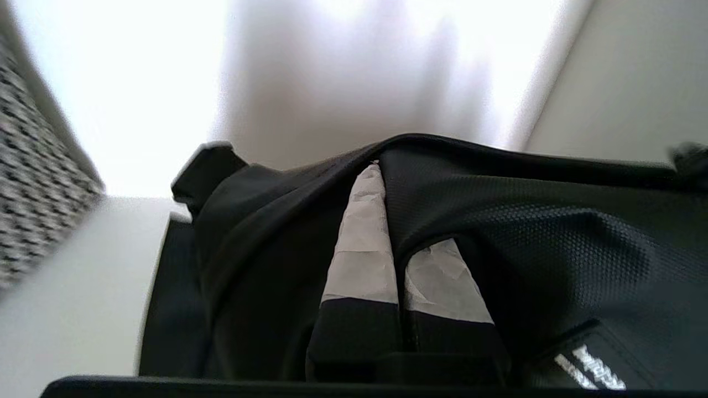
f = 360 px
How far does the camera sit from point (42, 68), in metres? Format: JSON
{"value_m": 0.300}
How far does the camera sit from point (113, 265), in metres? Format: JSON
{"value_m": 0.398}
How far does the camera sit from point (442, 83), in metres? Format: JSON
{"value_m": 0.369}
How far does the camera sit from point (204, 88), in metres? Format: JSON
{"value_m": 0.332}
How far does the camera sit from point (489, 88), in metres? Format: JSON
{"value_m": 0.382}
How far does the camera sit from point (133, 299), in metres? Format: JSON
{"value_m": 0.372}
